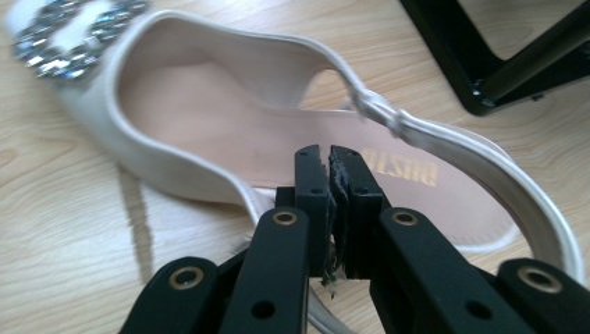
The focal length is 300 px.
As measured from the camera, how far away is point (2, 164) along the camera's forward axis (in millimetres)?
140

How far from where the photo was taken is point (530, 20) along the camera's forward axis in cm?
26.3

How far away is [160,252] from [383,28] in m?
0.208

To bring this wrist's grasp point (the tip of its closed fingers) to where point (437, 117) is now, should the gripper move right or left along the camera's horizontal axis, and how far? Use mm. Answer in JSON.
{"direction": "right", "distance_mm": 87}

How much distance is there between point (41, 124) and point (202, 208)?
0.090 metres

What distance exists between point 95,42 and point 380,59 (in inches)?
6.64

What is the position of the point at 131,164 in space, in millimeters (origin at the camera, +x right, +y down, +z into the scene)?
(-76, -1, 140)

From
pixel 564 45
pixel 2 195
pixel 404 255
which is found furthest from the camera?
pixel 564 45

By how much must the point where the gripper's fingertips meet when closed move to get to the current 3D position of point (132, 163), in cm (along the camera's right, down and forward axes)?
(-8.5, -0.4, 2.7)

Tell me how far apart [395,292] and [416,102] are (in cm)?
16.5

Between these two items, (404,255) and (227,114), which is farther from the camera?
(227,114)

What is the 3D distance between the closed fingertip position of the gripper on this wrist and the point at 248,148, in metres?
0.064

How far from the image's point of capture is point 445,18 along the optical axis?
22.3 cm

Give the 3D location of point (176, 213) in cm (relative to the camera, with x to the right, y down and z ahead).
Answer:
(-5.9, 2.3, 14.9)

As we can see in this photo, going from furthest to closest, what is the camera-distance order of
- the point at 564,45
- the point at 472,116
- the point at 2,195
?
1. the point at 472,116
2. the point at 564,45
3. the point at 2,195

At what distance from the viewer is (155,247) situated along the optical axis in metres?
0.142

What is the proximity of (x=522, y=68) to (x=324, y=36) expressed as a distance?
0.122 meters

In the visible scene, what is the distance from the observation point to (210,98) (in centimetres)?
16.5

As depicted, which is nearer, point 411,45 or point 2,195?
point 2,195

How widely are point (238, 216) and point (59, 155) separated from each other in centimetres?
9.2

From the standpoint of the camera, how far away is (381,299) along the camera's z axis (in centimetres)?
7.5

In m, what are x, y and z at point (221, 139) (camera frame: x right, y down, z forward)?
(-0.040, -0.015, 0.164)

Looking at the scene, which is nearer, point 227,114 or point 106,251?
point 106,251

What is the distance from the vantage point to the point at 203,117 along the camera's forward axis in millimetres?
164

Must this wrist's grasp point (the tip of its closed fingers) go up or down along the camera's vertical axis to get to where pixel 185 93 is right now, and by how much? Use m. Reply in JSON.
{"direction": "up", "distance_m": 0.041}

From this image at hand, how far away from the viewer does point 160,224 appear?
5.74 inches

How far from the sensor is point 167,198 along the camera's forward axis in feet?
0.494
